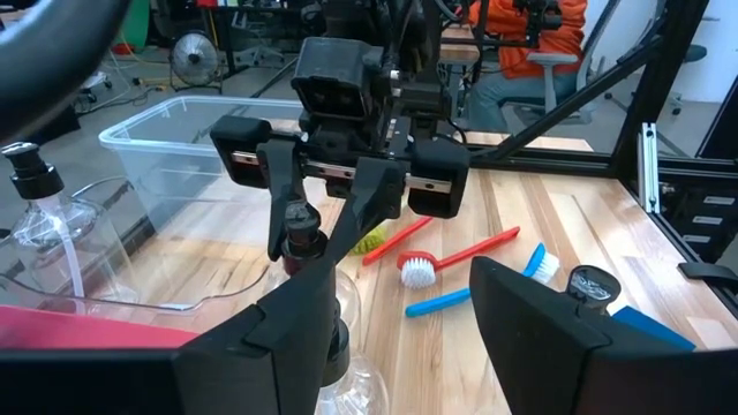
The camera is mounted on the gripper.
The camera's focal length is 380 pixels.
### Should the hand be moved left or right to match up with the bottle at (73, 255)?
In this image, the bottle at (73, 255) sits on the gripper's left.

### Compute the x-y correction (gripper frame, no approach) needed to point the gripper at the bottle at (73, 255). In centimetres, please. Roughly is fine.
Aligning the claw with the bottle at (73, 255) in the gripper's own frame takes 29 cm to the left and 10 cm down.

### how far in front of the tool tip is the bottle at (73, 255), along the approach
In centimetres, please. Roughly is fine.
Projected onto the approach axis, the distance from the fingertips to the bottle at (73, 255) comes to 21 cm.

